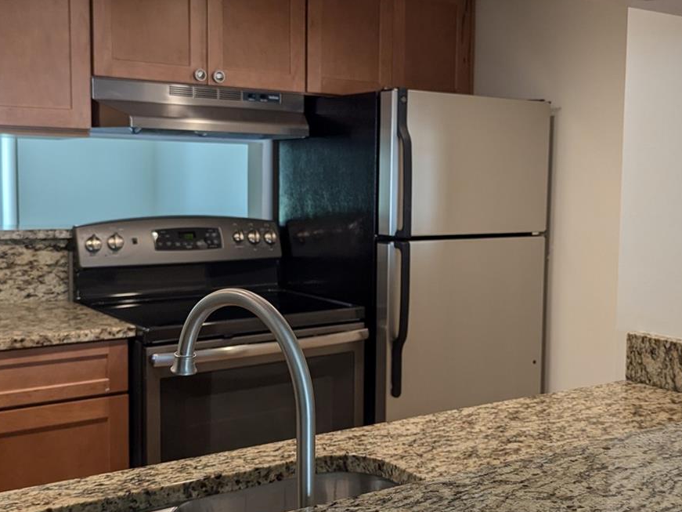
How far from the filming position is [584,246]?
123 inches

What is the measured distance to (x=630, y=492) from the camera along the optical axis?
2.69 ft

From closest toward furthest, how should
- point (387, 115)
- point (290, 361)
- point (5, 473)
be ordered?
point (290, 361), point (5, 473), point (387, 115)

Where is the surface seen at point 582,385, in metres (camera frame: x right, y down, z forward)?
(0.93, 0.50, 3.25)

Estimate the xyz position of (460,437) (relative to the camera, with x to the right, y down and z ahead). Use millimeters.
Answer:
(199, 300, 1411)

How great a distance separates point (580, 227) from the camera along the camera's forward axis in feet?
10.3

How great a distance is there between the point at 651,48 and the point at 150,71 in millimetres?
1648

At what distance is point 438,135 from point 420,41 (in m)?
0.62

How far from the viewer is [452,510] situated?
775 millimetres

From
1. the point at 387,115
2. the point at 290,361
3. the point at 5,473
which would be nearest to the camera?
the point at 290,361

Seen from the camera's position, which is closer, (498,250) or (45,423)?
(45,423)

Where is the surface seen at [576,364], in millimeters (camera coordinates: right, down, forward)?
(894, 410, 3209)

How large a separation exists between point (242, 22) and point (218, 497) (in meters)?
2.09

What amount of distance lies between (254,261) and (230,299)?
2256 mm

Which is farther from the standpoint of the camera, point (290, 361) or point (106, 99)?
point (106, 99)

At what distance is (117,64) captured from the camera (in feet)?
8.98

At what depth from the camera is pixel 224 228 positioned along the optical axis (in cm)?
324

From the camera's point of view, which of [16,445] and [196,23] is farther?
[196,23]

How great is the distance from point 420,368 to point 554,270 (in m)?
0.70

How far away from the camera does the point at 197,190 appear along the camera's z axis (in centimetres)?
456

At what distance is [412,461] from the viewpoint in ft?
4.21

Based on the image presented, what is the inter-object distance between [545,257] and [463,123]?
2.16ft

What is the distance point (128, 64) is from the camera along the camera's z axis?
276 centimetres
